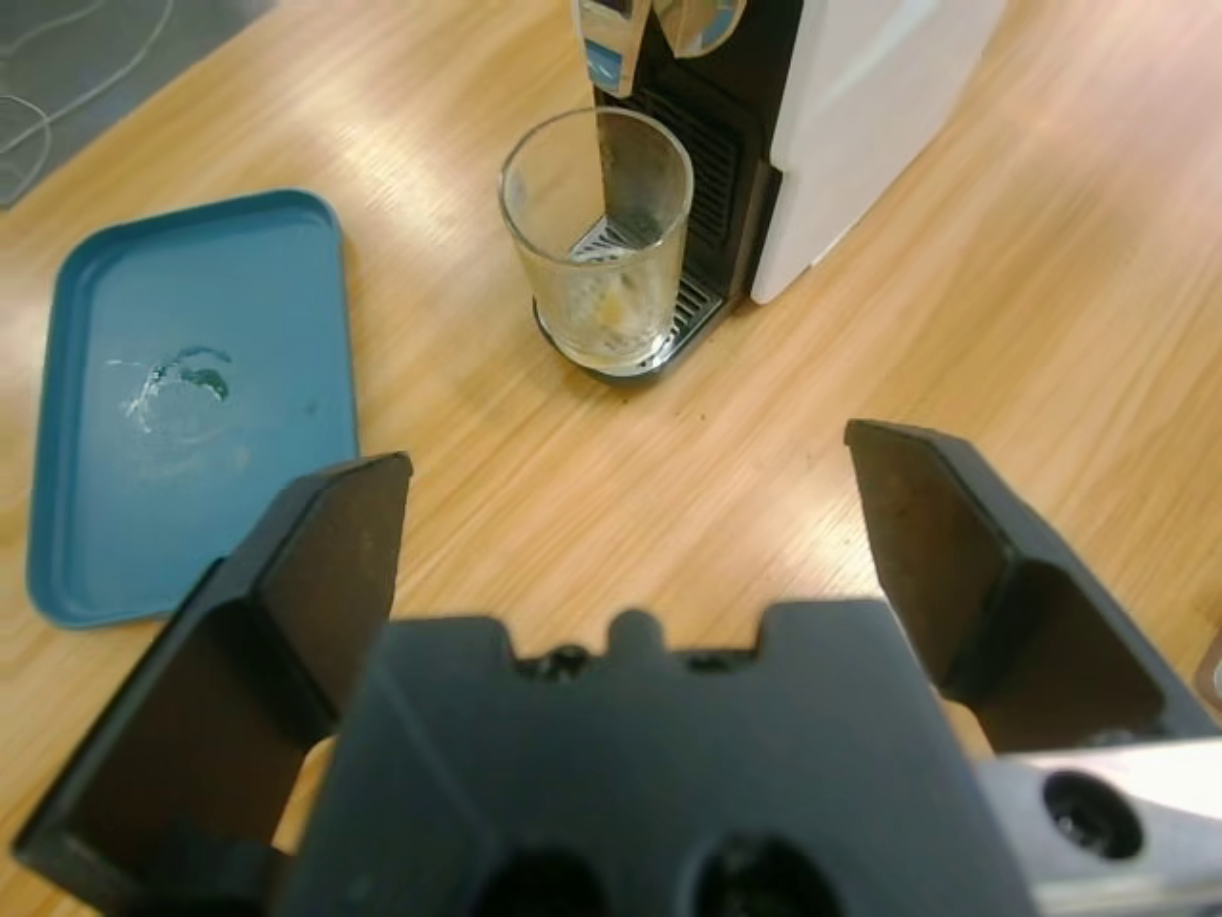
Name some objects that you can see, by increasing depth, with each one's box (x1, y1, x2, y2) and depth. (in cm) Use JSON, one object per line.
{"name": "black and white coffee machine", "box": [573, 0, 1004, 378], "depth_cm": 18.8}
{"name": "clear glass cup", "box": [498, 107, 693, 374], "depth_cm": 29.7}
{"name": "blue tray", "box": [27, 189, 359, 629], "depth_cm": 31.5}

